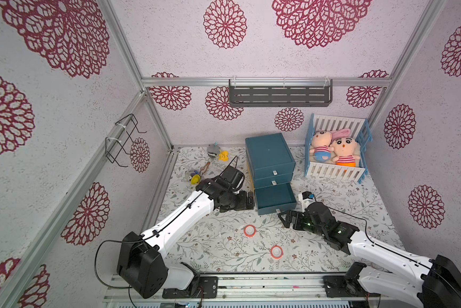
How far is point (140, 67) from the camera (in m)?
0.912
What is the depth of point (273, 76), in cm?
95.3
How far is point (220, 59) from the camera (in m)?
0.887
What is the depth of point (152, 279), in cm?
42.0
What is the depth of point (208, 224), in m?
0.919
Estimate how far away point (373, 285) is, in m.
0.596
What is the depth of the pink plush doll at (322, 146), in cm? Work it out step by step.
Real size: about 16.6 cm
Edge pixels: (319, 161), (325, 131)
Apparent size = sqrt((325 - 319)^2 + (161 - 131)^2) = 31 px
Focal length: about 200 px
Depth = focal length * real size / apparent size = 200 * 16.6 / 31 = 107.1 cm
